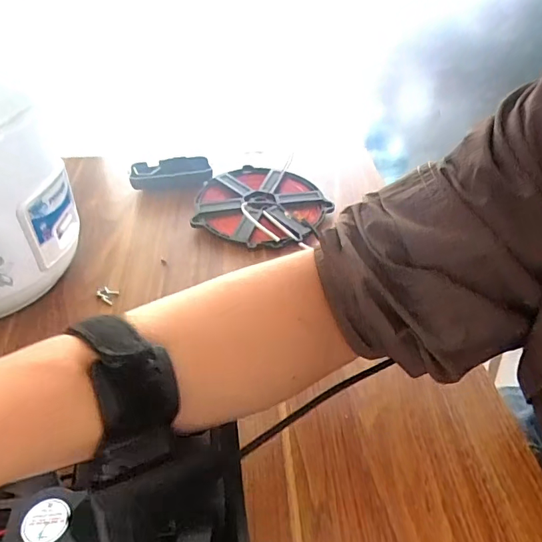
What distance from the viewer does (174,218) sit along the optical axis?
0.603 m

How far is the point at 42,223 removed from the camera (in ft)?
1.404

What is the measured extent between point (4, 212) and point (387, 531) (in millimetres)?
381

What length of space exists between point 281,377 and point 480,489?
16.9 cm

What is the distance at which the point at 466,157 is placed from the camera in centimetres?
24.7

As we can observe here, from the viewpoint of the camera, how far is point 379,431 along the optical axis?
351 millimetres

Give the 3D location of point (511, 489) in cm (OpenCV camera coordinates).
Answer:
(16.1, 14.7, 31.4)

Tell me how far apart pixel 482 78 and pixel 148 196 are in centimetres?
107.0

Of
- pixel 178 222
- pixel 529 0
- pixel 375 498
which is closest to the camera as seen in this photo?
pixel 375 498

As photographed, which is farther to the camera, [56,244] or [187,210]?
[187,210]

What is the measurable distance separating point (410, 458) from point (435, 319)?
13.9cm

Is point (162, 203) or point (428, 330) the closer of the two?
point (428, 330)

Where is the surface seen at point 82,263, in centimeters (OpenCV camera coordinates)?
(-20.7, -0.8, 51.4)

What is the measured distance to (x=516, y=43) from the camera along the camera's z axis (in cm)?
123.4

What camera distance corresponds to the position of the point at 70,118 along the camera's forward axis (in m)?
0.653

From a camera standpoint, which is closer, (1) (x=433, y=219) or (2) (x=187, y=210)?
(1) (x=433, y=219)

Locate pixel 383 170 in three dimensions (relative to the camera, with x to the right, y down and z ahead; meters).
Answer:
(0.353, -0.315, 1.461)

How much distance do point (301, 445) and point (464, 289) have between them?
0.169 meters

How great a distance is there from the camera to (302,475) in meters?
0.324

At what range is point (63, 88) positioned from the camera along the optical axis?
582mm

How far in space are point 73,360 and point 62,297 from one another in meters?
0.299

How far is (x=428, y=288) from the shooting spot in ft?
0.807

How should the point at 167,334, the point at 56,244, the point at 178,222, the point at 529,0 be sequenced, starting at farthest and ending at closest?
the point at 529,0 > the point at 178,222 > the point at 56,244 > the point at 167,334
